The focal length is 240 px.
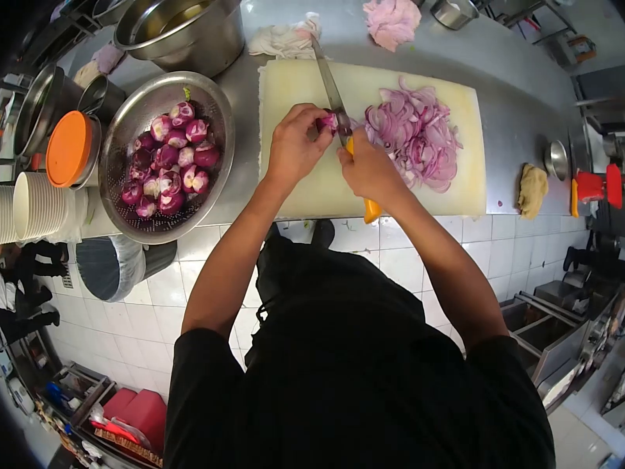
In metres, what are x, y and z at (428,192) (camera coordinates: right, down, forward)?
(0.220, -0.081, 0.415)

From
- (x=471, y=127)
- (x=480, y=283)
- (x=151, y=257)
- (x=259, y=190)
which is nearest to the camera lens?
(x=480, y=283)

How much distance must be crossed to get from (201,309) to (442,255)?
314mm

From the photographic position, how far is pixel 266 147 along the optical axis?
0.388 metres

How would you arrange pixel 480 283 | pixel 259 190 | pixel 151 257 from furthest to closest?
pixel 151 257, pixel 259 190, pixel 480 283

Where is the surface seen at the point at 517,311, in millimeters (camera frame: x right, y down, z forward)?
(1726, 655, 1396)

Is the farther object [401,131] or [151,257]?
[151,257]

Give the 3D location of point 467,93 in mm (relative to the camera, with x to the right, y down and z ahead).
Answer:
(331, -313, 372)

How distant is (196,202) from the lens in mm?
397

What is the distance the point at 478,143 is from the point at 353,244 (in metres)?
0.994

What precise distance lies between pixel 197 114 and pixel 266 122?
5.84 inches

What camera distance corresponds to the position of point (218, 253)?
303mm

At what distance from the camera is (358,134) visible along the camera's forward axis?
0.341m

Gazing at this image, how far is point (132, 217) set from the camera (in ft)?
1.160

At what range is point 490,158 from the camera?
448 millimetres

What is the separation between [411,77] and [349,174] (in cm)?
28.1

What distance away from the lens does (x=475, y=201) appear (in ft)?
1.356

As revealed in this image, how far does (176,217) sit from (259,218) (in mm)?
186

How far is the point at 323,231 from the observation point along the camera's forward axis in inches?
51.73

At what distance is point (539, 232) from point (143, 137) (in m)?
2.469

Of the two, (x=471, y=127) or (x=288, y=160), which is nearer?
(x=288, y=160)

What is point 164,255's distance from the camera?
1.137 m
